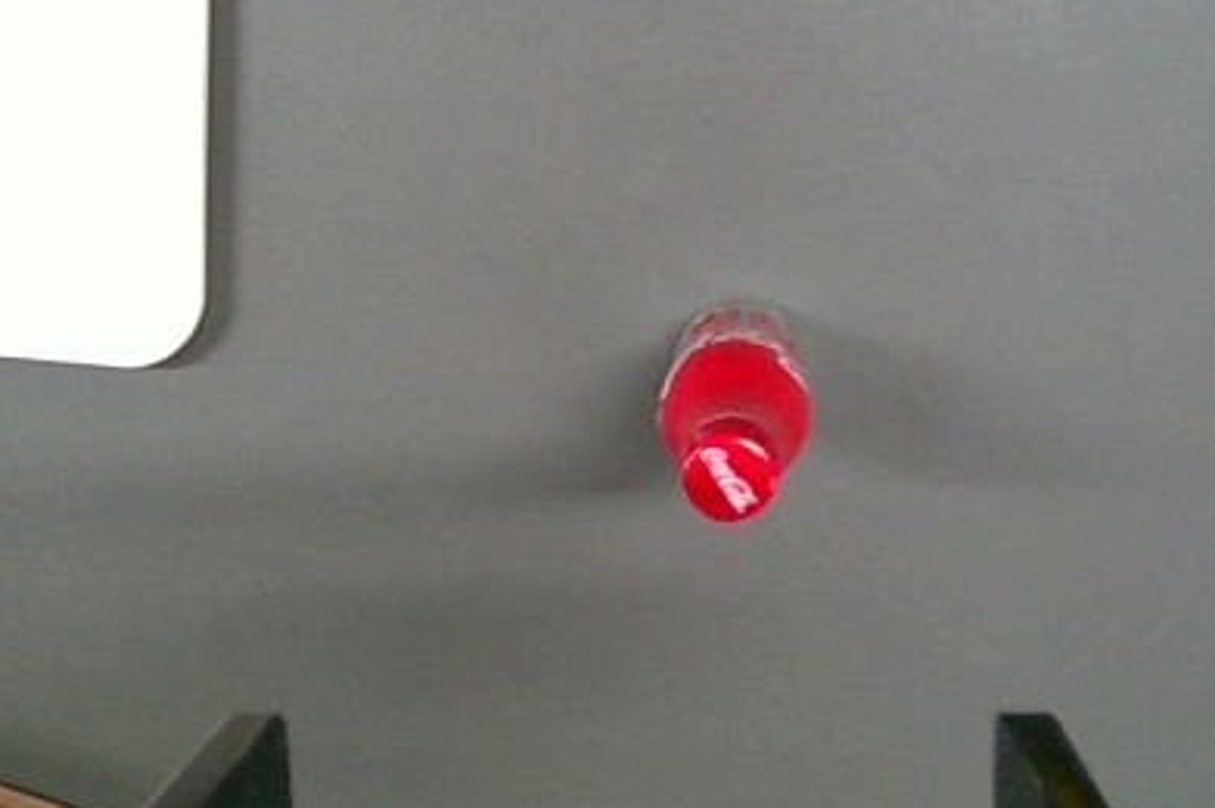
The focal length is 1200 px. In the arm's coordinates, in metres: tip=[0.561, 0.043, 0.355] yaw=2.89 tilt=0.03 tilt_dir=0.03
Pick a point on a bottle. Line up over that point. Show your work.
Bottle: at (734, 408)
Going straight down, the gripper lands at: (696, 407)
Gap right in the picture ≈ 0.012 m
Gap up in the picture ≈ 0.000 m
Picture right, in the arm's axes = (cos(yaw), sin(yaw)) = (cos(2.89), sin(2.89)) = (-0.969, 0.249)
Picture up, in the arm's axes = (-sin(yaw), cos(yaw)) = (-0.249, -0.969)
Move = gap right × picture right + gap up × picture up = 0.012 × (-0.969, 0.249) + 0.000 × (-0.249, -0.969) = (-0.012, 0.003) m
Target = tip + move = (0.561, 0.043) + (-0.012, 0.003) = (0.549, 0.046) m
Length of the move = √((-0.012)² + 0.003²) = 0.012 m
Lined up to begin with (within 0.02 m)? 0.012 < 0.02, so yes
